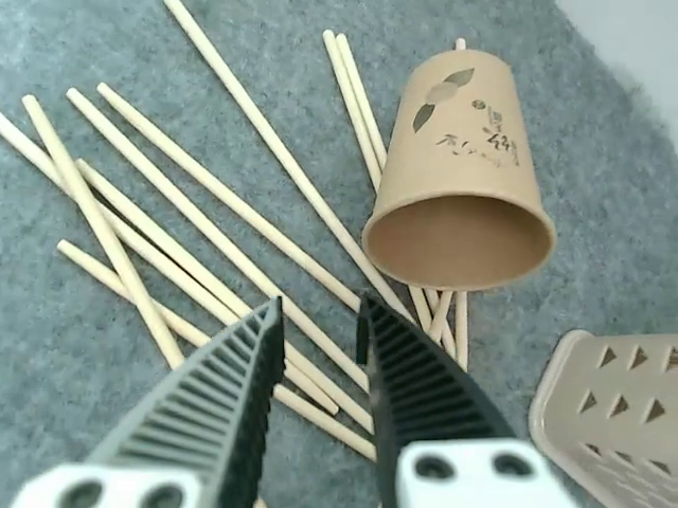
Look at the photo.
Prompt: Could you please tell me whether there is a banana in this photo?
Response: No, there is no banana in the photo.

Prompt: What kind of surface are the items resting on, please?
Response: A grey, fabric-like surface

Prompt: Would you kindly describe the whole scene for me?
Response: Many thin, pale sticks are scattered over a grey surface, and a tan cup with a leaf design and dark writing lies among them. The dark, ridged fingers of a gripper reach in from the bottom. At the right edge is part of a light-coloured item with triangular holes.

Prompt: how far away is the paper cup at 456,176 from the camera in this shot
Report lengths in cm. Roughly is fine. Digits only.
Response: 16

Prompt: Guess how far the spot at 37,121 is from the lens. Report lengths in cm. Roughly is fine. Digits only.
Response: 17

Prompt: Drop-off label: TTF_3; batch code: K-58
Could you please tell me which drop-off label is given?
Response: TTF_3

